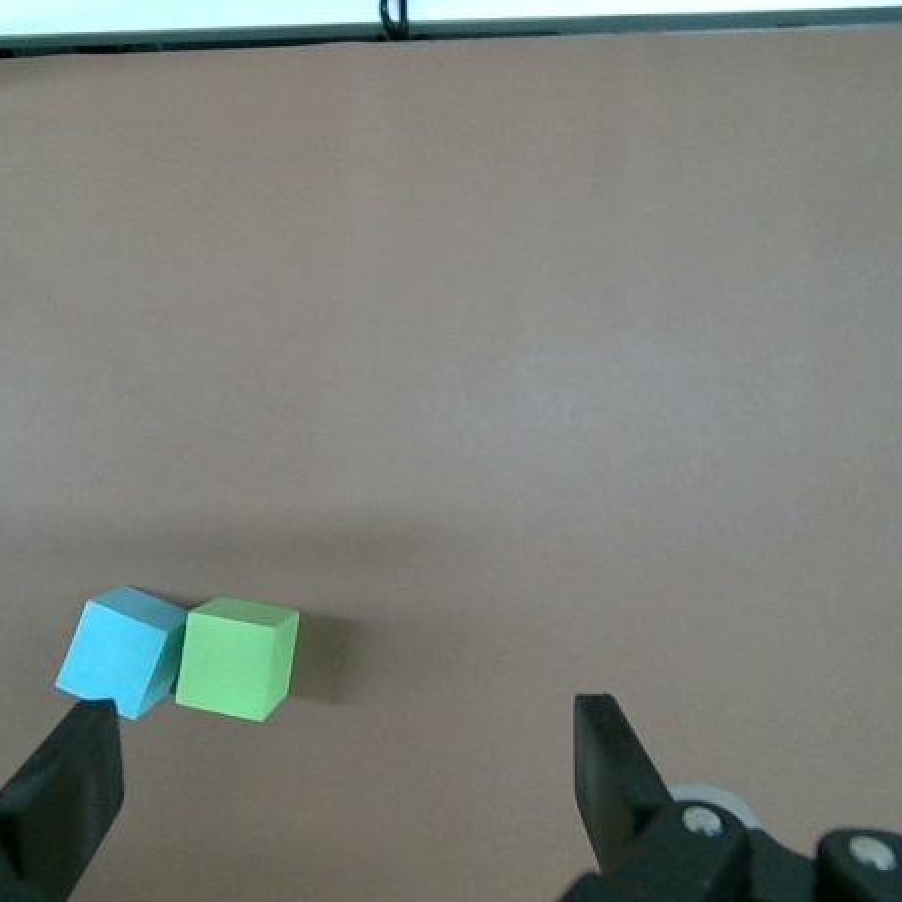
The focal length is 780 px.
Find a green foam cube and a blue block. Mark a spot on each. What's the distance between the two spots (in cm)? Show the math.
Green foam cube: at (242, 641), depth ≈ 48.4 cm
Blue block: at (126, 643), depth ≈ 49.3 cm
Gap in the image plane ≈ 7.6 cm
Depth gap = 49.3 - 48.4 = 0.9 cm
Distance = √(gap in the image plane² + depth gap²) = √(7.6² + 0.9²) = 7.7 cm
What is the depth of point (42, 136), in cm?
58.1
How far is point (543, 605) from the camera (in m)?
0.531
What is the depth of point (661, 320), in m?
0.534
